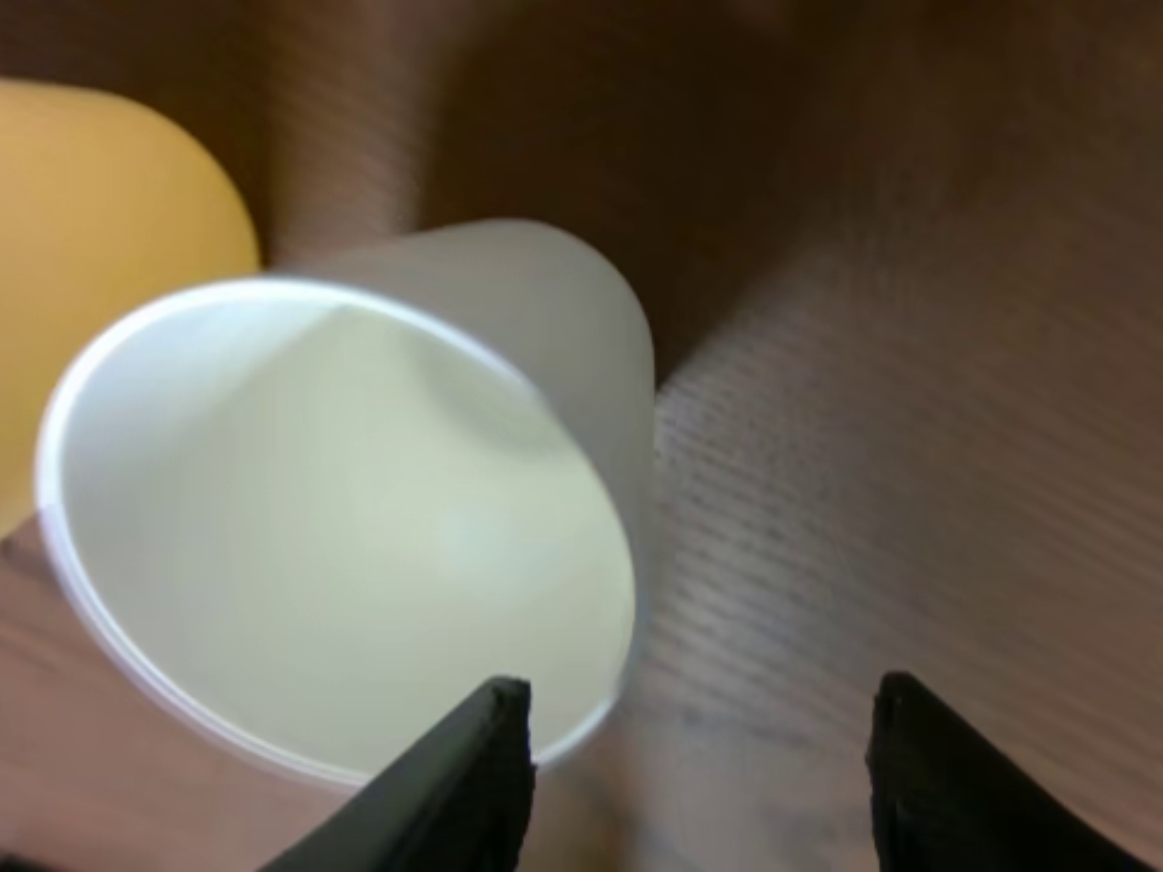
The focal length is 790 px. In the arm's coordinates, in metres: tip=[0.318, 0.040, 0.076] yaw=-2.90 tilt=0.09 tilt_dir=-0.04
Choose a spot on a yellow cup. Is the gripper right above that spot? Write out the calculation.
Yellow cup: at (71, 204)
Going straight down, the gripper lands at: (713, 422)
Gap right in the image ≈ -0.098 m
Gap up in the image ≈ 0.052 m
Image right, in the arm's axes = (cos(yaw), sin(yaw)) = (cos(-2.90), sin(-2.90)) = (-0.971, -0.239)
Image up, in the arm's axes = (-sin(yaw), cos(yaw)) = (0.239, -0.971)
Move = gap right * image right + gap up * image up = -0.098 * (-0.971, -0.239) + 0.052 * (0.239, -0.971) = (0.108, -0.027) m
New position = tip + move = (0.318, 0.040) + (0.108, -0.027) = (0.426, 0.013) m
Length of the move = sqrt(0.108^2 + (-0.027)^2) = 0.111 m
Lined up (within 0.02 m)? 0.111 >= 0.02, so no
